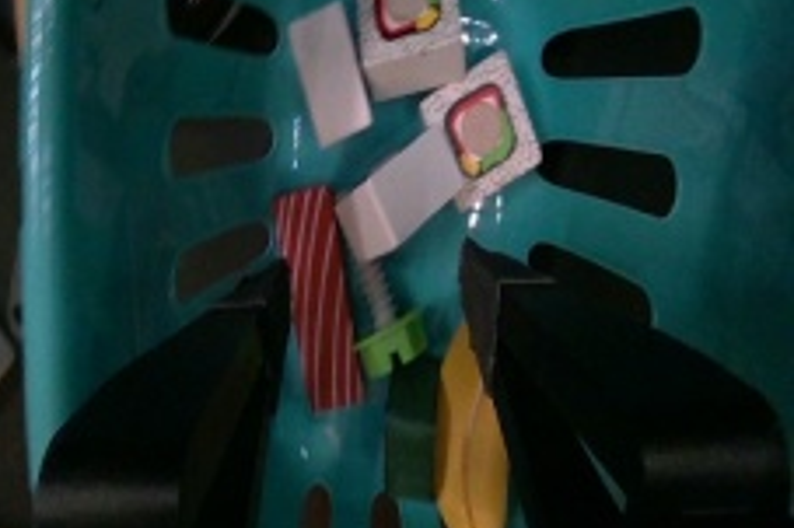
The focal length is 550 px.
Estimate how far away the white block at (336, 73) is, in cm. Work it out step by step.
Physical size ≈ 2.3 cm
Edge pixels: (301, 83), (359, 67)
Apparent size = sqrt((359 - 301)^2 + (83 - 67)^2) = 60 px
Depth = focal length * physical size / apparent size = 550 * 2.3 / 60 = 21.1 cm
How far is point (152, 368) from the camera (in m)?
0.091
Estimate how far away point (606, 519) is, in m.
0.103
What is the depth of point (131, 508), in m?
0.070
